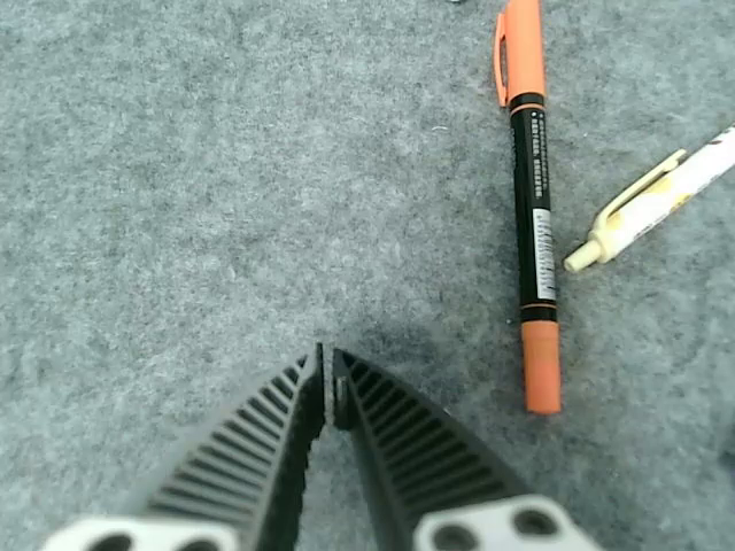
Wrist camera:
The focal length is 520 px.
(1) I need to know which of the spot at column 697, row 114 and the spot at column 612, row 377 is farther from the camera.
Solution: the spot at column 697, row 114
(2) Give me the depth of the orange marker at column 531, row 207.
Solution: 16 centimeters
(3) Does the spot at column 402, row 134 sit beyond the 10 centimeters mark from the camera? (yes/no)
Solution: yes
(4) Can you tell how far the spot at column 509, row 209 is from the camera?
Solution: 17 centimeters
